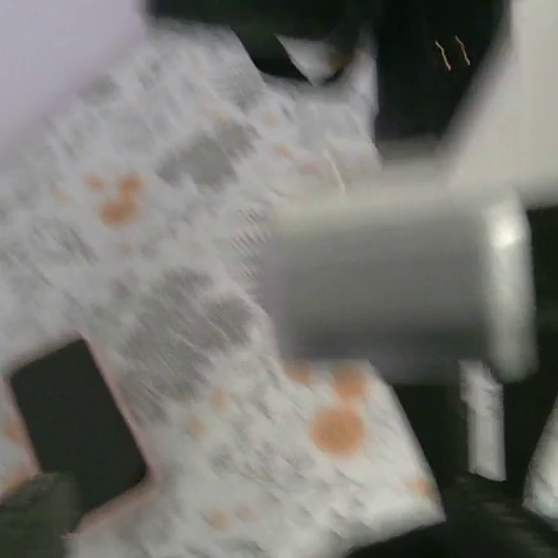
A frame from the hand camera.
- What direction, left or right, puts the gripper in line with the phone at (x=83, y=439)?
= left
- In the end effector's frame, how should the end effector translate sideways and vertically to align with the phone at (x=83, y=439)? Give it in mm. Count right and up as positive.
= (-119, -183)
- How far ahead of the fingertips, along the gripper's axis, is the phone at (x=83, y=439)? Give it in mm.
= 244
